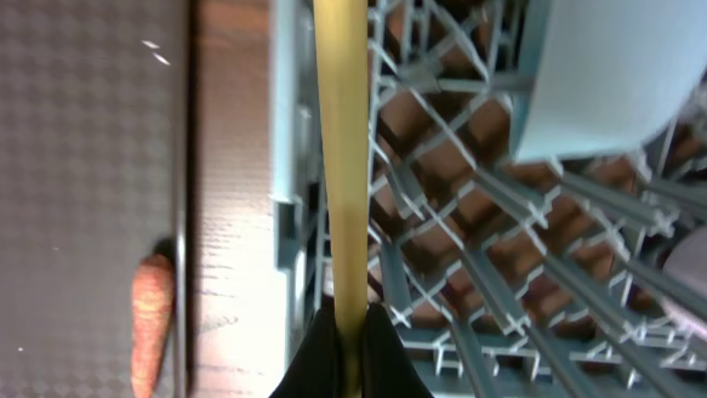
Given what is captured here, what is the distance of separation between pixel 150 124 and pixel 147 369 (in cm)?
17.5

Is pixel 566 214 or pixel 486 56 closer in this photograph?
pixel 486 56

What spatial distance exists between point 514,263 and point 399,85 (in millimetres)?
148

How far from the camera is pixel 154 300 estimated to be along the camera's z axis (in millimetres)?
258

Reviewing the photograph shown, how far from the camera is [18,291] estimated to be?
11.22 inches

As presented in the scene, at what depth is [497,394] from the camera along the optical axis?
0.24m

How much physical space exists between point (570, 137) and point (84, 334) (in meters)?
0.35

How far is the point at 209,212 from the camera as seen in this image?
0.27 meters

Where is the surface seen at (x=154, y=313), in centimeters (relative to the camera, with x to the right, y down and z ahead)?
(-13.5, 7.8, 26.2)

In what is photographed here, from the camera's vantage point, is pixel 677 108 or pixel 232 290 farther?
pixel 232 290

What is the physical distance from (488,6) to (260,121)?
15.0cm

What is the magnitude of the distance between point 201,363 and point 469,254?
0.717ft

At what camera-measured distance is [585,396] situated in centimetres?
23.0

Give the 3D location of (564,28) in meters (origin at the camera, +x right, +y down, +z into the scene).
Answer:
(0.061, -0.050, 0.115)

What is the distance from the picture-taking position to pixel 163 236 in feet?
0.89

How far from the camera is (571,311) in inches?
10.50

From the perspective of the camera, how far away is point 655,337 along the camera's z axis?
27.3cm

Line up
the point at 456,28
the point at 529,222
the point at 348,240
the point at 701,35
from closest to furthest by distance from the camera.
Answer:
the point at 348,240 → the point at 701,35 → the point at 529,222 → the point at 456,28

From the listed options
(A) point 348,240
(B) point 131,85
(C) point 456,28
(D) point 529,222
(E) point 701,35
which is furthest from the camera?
(B) point 131,85

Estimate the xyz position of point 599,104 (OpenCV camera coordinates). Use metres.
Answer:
(0.079, -0.030, 0.127)

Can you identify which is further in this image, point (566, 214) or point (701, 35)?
point (566, 214)

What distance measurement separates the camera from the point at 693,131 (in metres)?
0.24

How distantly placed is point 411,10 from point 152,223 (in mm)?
217
